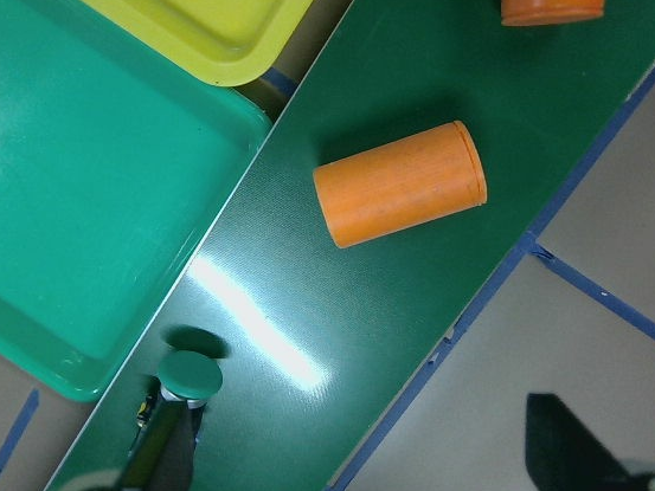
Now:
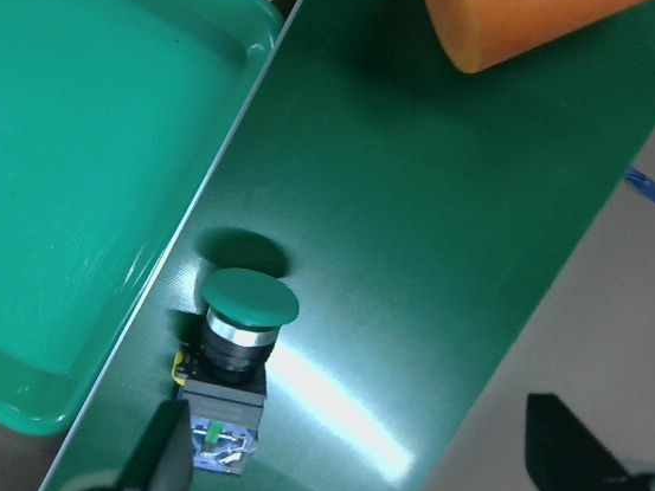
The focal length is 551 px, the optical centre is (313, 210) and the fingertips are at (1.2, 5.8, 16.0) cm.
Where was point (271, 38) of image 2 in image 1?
[262, 139]
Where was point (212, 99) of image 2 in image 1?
[220, 173]
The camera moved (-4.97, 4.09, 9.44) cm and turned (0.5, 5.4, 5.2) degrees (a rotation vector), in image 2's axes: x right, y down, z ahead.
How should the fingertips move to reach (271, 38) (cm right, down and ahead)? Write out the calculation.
Same point in image 1: (262, 139)
Lens distortion: small
With the camera's turn undone = (262, 139) rotated by (-0.5, -5.4, -5.2) degrees = (203, 150)
Parallax in y = 150 − 38 = 112 px
Pixels from centre = 150 − 210 = -60 px
Depth = (focal length × move down − pixels from centre × move ahead) / parallax = (551 × 4.09 − (-60) × 9.44) / 112 = (2253.59 − (-566.4)) / 112 = 2819.99 / 112 = 25.2 cm
Right of the camera = (x − centre x) × depth / focal length = (271 − 313) × 25.2 / 551 = -1.9 cm
Down from the camera = (y − centre y) × depth / focal length = (38 − 210) × 25.2 / 551 = -7.9 cm
From the fingertips = (right, down, depth) − fingertips = (-1.9, -7.9, 25.2) − (1.2, 5.8, 16.0) = (-3.1, -13.7, 9.2) cm
Between the fingers? no
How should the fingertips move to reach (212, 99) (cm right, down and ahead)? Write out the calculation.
Same point in image 1: (220, 173)
Lens distortion: small
With the camera's turn undone = (220, 173) rotated by (-0.5, -5.4, -5.2) degrees = (163, 188)
Parallax in y = 188 − 99 = 89 px
Pixels from centre = 188 − 210 = -22 px
Depth = (focal length × move down − pixels from centre × move ahead) / parallax = (551 × 4.09 − (-22) × 9.44) / 89 = (2253.59 − (-207.68)) / 89 = 2461.27 / 89 = 27.7 cm
Right of the camera = (x − centre x) × depth / focal length = (212 − 313) × 27.7 / 551 = -5.1 cm
Down from the camera = (y − centre y) × depth / focal length = (99 − 210) × 27.7 / 551 = -5.6 cm
From the fingertips = (right, down, depth) − fingertips = (-5.1, -5.6, 27.7) − (1.2, 5.8, 16.0) = (-6.3, -11.4, 11.7) cm
Between the fingers? no
